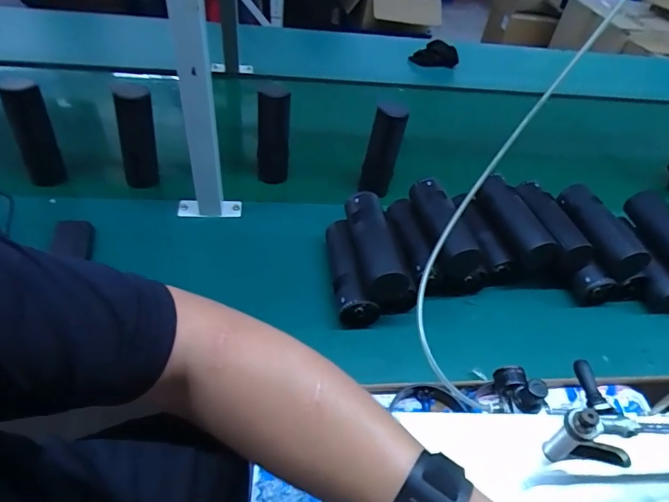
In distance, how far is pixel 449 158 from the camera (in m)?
0.906

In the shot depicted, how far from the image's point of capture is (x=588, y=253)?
649 mm

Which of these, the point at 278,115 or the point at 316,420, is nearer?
the point at 316,420

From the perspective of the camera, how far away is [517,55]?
52.49 inches

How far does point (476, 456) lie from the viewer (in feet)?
1.209

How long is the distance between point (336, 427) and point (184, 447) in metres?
0.394

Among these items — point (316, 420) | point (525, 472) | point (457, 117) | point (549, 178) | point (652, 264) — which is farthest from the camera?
point (457, 117)

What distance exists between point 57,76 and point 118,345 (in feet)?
6.450

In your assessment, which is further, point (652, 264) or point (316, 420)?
point (652, 264)

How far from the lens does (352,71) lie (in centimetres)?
114.1

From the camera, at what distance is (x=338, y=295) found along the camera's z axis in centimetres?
59.7

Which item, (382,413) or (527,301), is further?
(527,301)

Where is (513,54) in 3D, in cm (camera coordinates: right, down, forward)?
(52.4, -57.6, 133.0)

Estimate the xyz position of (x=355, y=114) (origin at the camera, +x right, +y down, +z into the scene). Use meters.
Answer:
(0.057, -0.368, 1.228)

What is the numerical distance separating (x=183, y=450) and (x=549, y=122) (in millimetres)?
1011

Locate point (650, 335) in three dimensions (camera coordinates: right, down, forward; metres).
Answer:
(0.457, 0.122, 0.657)

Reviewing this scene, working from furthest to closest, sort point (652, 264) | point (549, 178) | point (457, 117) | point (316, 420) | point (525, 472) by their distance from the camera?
point (457, 117)
point (549, 178)
point (652, 264)
point (525, 472)
point (316, 420)

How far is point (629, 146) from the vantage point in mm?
1112

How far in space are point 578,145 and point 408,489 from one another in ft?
3.401

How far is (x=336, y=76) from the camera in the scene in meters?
1.131

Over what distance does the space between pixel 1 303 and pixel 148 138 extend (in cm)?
55.2

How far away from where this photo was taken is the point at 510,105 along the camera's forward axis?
120.1cm

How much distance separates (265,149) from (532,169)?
64.5 cm
